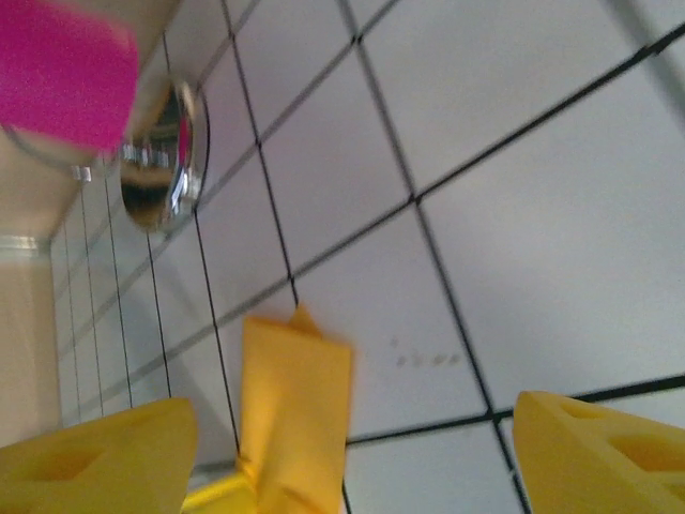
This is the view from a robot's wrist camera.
Along the approach axis only, how far from the fingertips to the paper at pixel (294,407)?
A) 122mm
B) 232mm
C) 64mm
D) 444mm
A) 122mm
left or right for the paper at pixel (294,407)
A) left
B) right
A) left
